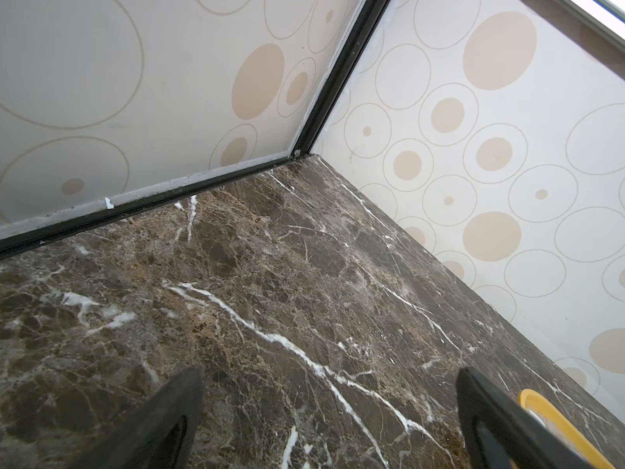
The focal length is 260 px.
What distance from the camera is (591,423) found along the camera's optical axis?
43.2cm

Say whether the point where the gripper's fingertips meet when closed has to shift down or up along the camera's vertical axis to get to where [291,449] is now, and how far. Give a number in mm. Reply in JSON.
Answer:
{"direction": "down", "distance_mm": 96}

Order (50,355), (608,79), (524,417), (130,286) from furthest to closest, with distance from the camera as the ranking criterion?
(608,79)
(130,286)
(50,355)
(524,417)

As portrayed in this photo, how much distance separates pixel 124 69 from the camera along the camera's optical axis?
0.758 feet

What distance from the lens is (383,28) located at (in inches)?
19.25

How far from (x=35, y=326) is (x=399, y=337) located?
32.8cm

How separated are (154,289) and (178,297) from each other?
0.72 inches

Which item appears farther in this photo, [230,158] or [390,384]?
[230,158]

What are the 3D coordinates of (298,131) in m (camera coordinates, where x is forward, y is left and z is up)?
(0.590, 0.029, 0.216)

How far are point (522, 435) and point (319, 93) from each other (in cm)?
58.7

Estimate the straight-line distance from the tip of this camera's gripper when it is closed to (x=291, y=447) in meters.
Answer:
0.136

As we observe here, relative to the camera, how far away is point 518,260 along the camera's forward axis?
1.712 feet

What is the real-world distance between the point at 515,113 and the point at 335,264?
16.38 inches

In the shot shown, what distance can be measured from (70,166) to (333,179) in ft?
1.298

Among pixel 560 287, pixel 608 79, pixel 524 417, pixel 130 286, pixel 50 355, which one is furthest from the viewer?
pixel 560 287

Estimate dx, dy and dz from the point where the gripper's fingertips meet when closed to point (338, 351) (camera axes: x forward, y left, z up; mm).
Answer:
(171, -22, -62)

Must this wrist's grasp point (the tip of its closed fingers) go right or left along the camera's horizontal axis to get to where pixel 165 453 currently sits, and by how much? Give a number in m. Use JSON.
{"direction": "left", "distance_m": 0.050}

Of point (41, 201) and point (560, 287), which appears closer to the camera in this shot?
point (41, 201)

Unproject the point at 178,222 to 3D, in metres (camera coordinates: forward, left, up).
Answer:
(0.274, 0.135, 0.012)

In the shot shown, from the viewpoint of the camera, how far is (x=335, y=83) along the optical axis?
534 mm

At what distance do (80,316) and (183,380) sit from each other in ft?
0.485

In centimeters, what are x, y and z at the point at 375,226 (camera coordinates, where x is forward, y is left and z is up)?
(50.1, -12.2, 1.5)

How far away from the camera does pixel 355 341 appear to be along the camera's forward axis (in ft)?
0.938

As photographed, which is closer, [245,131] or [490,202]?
[245,131]

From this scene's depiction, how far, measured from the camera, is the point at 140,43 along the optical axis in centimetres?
22.7

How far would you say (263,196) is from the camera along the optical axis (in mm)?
378

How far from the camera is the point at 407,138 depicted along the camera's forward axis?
535 millimetres
